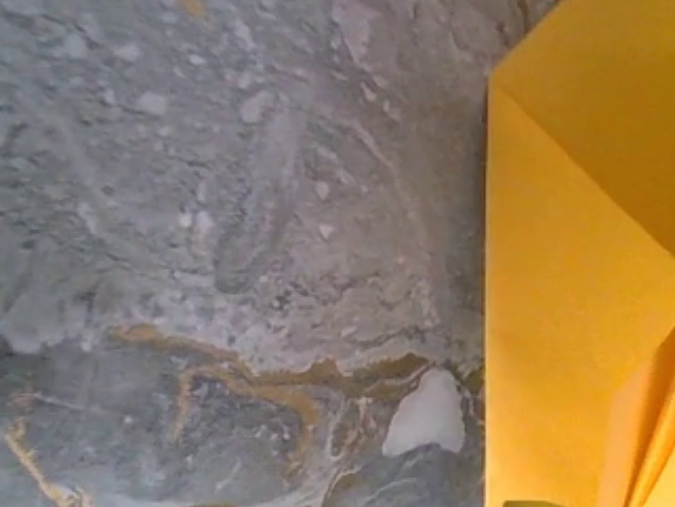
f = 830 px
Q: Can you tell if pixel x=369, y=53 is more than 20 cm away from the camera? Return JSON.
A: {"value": false}
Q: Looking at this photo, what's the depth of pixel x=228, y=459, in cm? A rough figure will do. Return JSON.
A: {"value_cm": 13}
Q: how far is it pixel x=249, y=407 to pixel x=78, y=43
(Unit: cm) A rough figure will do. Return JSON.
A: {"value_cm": 6}
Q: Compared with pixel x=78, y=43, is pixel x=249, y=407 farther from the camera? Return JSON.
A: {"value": true}
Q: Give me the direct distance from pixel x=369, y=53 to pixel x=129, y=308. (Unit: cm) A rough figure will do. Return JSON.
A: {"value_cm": 5}
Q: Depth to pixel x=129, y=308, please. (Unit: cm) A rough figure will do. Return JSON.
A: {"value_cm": 12}
